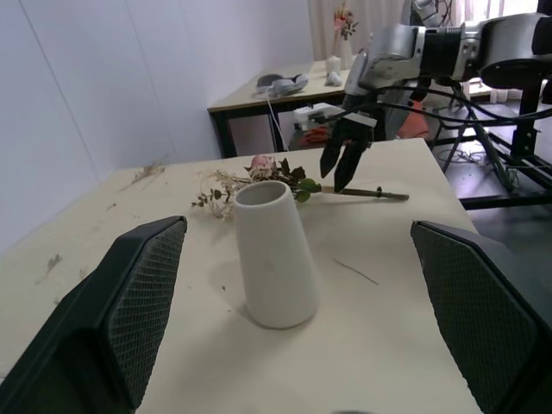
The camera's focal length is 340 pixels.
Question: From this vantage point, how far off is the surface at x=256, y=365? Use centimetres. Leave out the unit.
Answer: 30.2

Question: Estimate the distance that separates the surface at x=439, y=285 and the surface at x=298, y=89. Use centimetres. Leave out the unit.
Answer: 131.4

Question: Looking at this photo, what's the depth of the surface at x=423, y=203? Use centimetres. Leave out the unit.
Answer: 50.0

